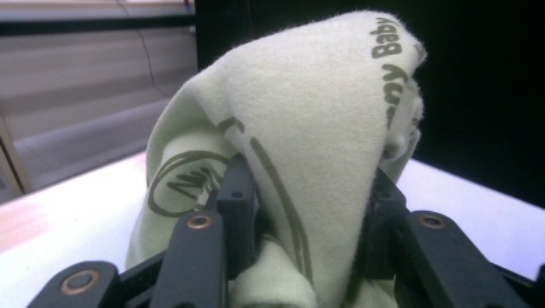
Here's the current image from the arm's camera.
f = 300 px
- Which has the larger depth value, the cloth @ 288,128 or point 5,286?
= point 5,286
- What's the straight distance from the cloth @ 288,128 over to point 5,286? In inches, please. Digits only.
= 11.2
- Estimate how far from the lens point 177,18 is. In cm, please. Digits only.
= 106.3
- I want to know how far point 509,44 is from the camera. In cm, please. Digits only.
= 74.9
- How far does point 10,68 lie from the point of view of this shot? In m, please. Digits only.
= 1.046
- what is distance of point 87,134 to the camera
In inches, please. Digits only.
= 53.7
